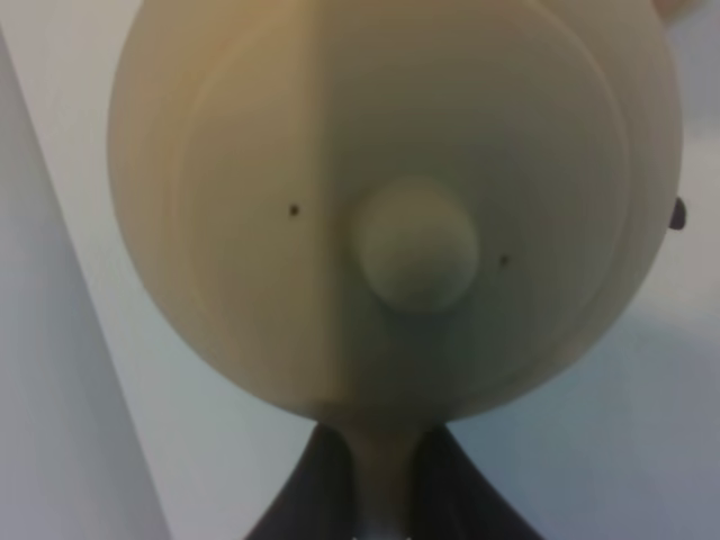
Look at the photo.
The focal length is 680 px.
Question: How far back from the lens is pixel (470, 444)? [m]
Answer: 0.238 metres

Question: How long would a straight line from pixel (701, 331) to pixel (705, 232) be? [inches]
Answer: 1.1 inches

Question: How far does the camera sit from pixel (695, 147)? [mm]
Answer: 165 millimetres

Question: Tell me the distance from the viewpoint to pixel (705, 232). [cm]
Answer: 17.1 centimetres

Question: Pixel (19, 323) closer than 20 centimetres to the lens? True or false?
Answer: false

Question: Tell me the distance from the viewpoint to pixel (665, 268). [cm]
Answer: 17.9 centimetres

